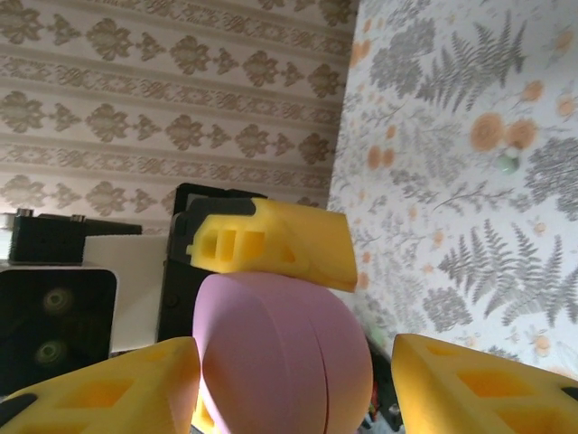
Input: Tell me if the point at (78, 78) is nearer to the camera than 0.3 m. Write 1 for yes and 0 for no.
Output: 0
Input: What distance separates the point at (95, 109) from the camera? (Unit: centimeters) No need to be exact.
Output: About 63 cm.
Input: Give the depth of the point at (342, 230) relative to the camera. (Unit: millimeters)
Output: About 105 mm.
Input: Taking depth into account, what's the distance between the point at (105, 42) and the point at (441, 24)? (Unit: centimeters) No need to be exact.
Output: About 54 cm.
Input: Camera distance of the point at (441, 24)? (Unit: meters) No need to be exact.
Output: About 0.44 m.
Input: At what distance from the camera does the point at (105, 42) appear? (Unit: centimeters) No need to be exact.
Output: About 61 cm.
